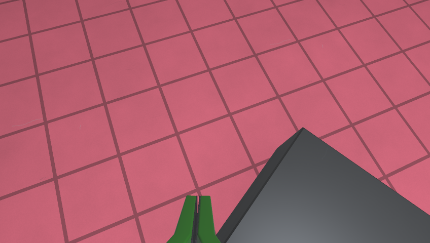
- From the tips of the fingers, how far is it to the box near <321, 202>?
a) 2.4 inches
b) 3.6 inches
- a) 2.4 inches
